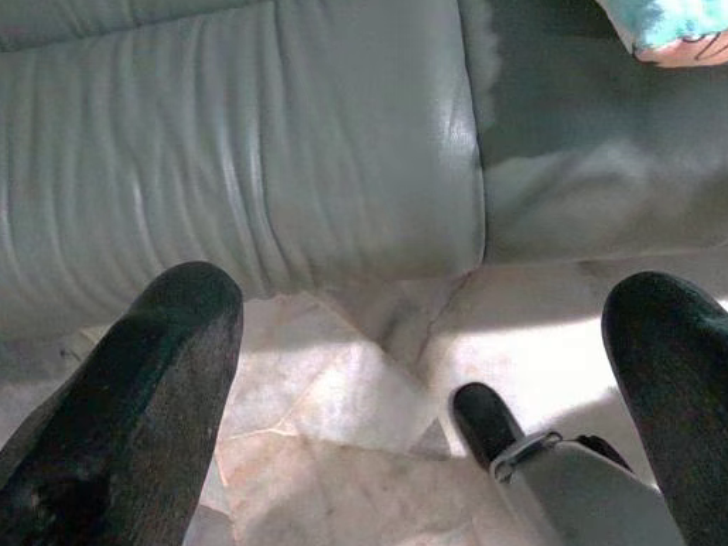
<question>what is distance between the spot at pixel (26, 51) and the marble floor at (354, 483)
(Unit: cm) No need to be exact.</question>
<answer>60</answer>
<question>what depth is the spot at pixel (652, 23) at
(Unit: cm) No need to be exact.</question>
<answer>27</answer>
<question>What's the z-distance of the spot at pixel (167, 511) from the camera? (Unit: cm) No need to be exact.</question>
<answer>7</answer>
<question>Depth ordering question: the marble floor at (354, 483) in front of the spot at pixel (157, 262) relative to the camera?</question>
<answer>No.</answer>
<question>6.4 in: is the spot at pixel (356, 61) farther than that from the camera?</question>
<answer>Yes.</answer>
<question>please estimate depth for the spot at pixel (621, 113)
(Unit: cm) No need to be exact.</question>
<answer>36</answer>
